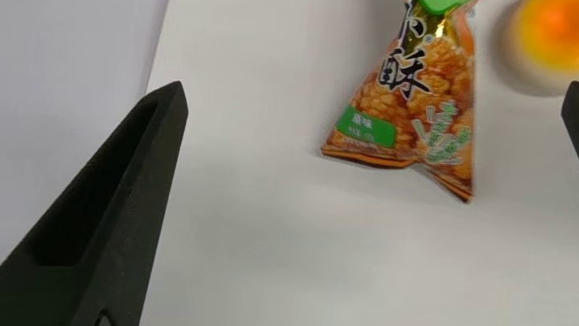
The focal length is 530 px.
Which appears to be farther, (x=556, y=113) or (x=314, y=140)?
(x=314, y=140)

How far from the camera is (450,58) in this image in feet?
0.952

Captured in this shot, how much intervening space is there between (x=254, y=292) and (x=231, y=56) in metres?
0.188

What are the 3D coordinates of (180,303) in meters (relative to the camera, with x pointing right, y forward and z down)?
(-0.085, 0.435, 0.110)

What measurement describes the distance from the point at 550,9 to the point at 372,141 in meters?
0.133

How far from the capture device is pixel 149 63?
0.472 meters

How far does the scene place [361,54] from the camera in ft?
1.245

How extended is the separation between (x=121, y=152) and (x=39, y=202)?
34.6 centimetres

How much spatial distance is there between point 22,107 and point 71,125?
1.73 inches

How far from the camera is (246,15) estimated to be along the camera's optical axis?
0.431 metres

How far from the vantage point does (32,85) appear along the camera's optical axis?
0.382 meters

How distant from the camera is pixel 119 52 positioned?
0.441 m

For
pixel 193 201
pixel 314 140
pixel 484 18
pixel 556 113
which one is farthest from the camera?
pixel 193 201

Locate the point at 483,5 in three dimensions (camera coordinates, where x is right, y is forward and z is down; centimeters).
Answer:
(13.2, 34.0, -10.8)

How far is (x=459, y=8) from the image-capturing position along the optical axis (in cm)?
28.5

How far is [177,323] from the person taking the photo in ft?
1.423

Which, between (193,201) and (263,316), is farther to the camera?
(193,201)

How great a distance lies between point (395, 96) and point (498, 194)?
96 millimetres

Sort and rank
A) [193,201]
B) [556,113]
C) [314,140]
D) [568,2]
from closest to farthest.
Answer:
1. [568,2]
2. [556,113]
3. [314,140]
4. [193,201]

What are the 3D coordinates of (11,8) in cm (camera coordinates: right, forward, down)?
(-18.3, 35.7, -10.3)

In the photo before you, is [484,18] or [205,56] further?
[205,56]

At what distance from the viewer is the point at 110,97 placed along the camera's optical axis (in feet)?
1.455

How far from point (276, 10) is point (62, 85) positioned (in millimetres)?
170
